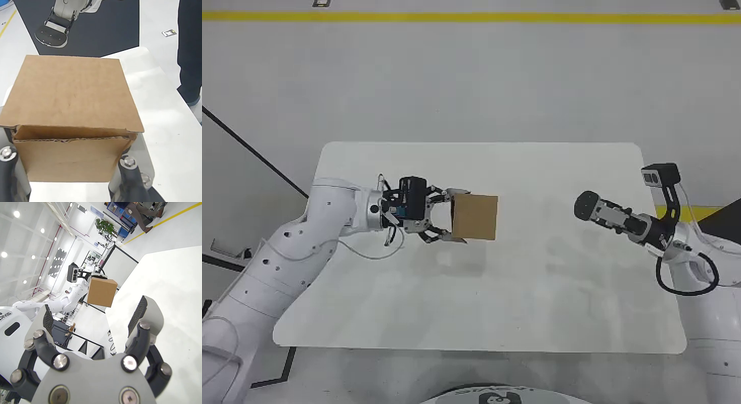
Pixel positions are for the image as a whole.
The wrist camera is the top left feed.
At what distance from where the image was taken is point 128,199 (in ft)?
0.24

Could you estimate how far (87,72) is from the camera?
13.0 centimetres

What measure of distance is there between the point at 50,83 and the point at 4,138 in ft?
0.17

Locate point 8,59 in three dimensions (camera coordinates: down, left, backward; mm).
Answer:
(-680, 1468, -2385)

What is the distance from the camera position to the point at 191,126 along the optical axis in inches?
15.81

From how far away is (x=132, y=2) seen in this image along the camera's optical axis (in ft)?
3.56

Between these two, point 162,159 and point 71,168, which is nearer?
point 71,168

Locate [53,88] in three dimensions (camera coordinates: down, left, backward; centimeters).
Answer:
(-0.9, 3.3, -11.0)

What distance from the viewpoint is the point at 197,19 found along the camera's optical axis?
28.68 inches

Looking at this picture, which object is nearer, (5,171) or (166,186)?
(5,171)

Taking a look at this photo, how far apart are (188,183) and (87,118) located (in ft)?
1.04

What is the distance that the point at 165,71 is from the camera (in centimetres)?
160.3

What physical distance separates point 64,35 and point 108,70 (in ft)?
0.69

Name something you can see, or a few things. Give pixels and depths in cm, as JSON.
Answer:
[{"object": "carton", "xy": [68, 96], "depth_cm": 10.8}]

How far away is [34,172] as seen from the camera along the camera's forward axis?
0.11 m

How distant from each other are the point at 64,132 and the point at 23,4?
1.15 metres

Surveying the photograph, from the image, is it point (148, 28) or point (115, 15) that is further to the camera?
point (148, 28)

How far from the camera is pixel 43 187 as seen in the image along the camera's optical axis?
34.5 cm
